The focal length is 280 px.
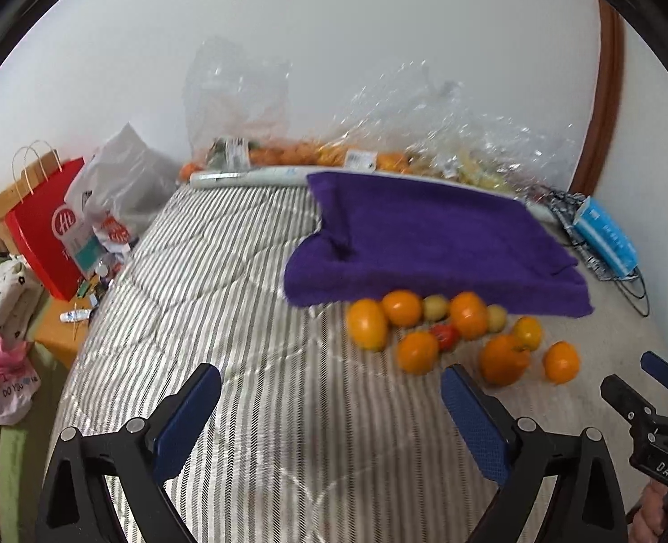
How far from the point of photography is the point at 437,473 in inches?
5.51

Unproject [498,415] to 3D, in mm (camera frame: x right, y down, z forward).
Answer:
(53, 45, 69)

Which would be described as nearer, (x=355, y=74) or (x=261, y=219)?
(x=261, y=219)

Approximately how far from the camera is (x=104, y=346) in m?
0.191

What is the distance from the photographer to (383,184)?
0.380m

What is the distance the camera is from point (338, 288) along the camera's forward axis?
0.241 metres

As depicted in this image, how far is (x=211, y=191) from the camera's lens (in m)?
0.408

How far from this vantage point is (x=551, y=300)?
0.241 metres

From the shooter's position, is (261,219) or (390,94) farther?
(390,94)

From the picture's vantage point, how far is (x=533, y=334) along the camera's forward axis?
200 millimetres

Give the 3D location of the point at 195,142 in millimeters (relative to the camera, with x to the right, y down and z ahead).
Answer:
(-211, -202, 352)

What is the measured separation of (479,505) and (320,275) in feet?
0.735

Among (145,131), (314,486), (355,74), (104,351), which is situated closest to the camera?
(314,486)

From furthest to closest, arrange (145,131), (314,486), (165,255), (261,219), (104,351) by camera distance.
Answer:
(145,131)
(261,219)
(165,255)
(104,351)
(314,486)

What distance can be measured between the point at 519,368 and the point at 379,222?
0.237 m

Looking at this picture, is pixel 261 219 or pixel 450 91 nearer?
pixel 261 219

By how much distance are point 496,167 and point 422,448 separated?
1.537 ft

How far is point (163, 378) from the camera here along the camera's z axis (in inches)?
7.11

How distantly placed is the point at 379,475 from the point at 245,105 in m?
0.426

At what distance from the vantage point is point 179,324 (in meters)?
0.223

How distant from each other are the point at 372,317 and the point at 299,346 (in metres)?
0.063

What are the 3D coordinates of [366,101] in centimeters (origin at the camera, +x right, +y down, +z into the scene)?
(5.8, -30.0, 41.9)

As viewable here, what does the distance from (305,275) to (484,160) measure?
40.9 cm
